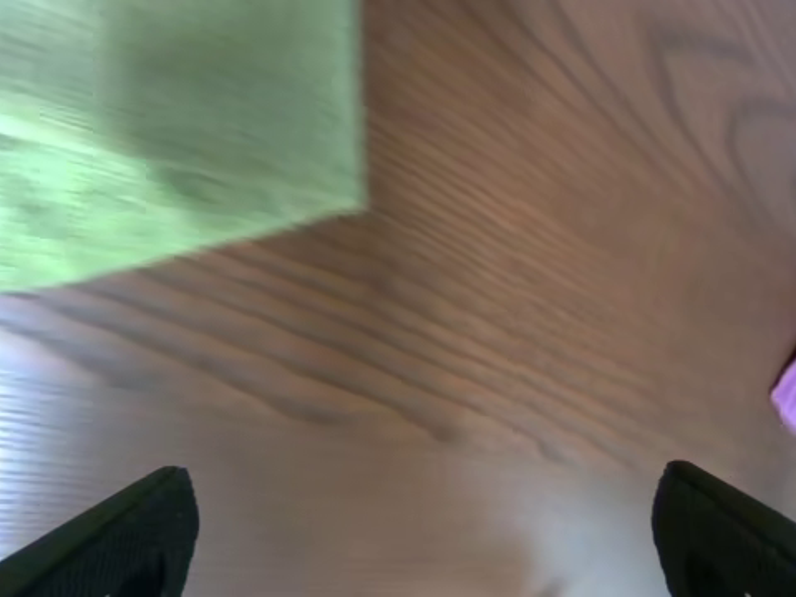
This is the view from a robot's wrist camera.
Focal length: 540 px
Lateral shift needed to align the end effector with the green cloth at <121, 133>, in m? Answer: Left by 0.102 metres
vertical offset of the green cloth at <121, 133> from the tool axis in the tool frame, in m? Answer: Up by 0.042 metres
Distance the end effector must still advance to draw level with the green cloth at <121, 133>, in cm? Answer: 12.1 centimetres
